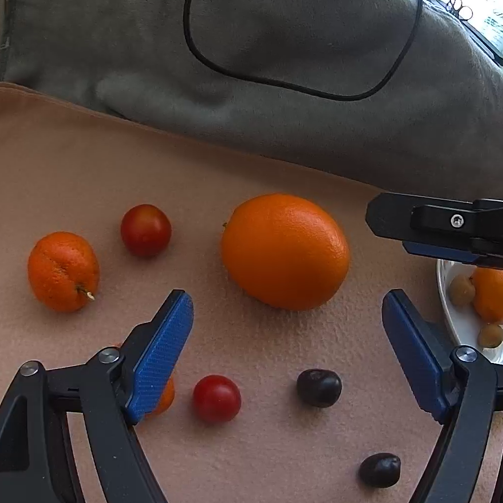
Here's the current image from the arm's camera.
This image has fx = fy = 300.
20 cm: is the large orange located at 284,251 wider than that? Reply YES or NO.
NO.
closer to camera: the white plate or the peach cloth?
peach cloth
